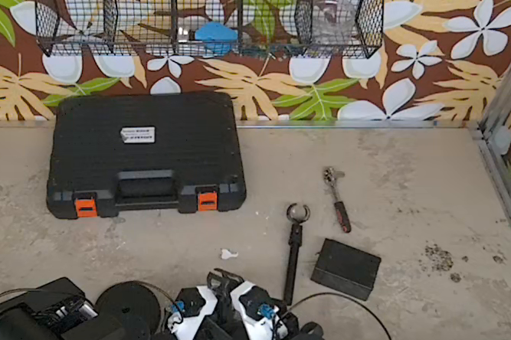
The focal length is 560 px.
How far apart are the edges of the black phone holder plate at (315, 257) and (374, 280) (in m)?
0.10
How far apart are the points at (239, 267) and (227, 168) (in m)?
0.19
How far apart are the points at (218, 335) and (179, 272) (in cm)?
26.4
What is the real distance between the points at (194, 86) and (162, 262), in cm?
39.2
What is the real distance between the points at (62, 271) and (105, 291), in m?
0.10
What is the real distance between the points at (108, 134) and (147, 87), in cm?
15.5
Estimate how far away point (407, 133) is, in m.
1.23
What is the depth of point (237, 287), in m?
0.72
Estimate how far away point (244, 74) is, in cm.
117.1
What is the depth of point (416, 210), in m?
1.09
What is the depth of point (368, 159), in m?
1.18
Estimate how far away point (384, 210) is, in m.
1.09
